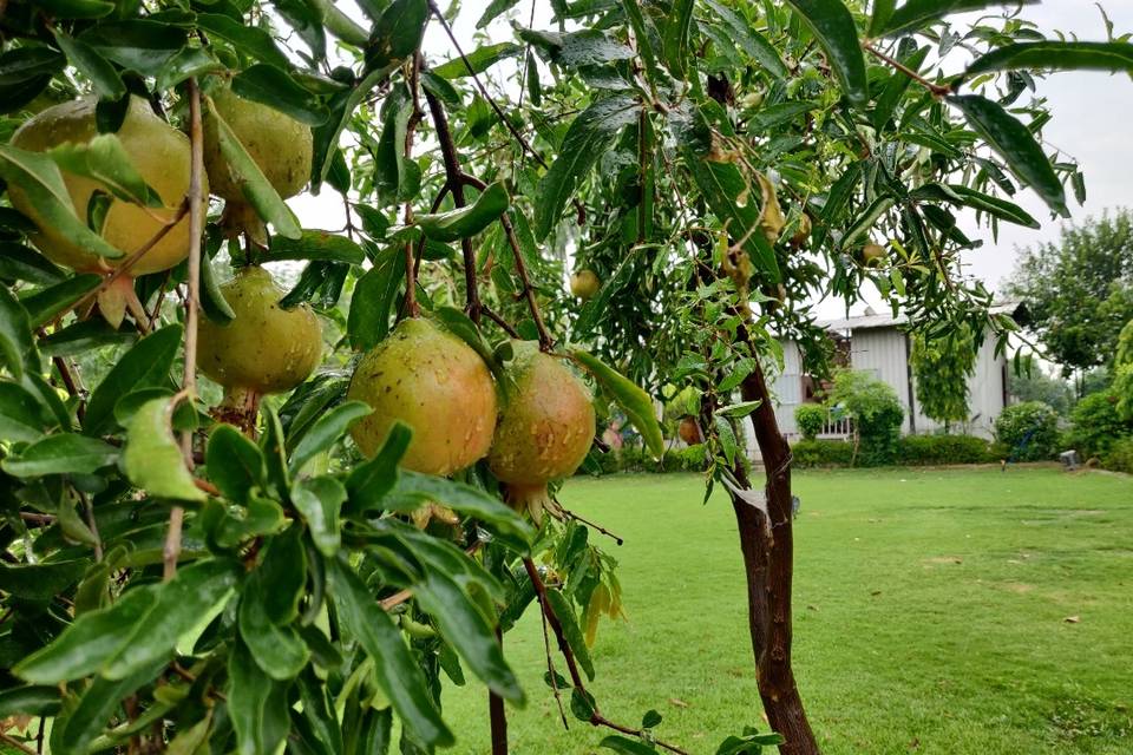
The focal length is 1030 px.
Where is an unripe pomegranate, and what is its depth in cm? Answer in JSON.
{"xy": [122, 216], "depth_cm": 42.1}
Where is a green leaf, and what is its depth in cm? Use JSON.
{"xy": [388, 656], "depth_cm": 39.7}
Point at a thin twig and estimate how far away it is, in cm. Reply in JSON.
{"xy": [190, 315], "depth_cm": 40.5}
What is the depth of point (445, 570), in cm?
40.1
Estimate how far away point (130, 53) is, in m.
0.419
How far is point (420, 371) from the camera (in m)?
0.432
